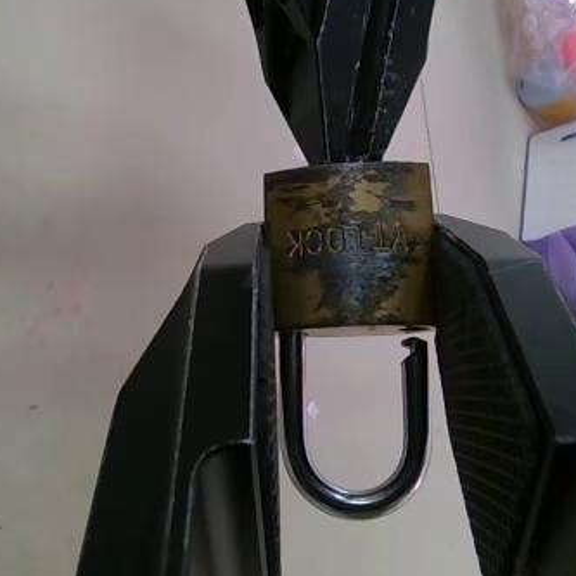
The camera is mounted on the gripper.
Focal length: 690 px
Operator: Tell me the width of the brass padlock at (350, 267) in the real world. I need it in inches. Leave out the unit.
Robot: 0.8
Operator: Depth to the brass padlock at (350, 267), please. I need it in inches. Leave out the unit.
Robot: 3.5
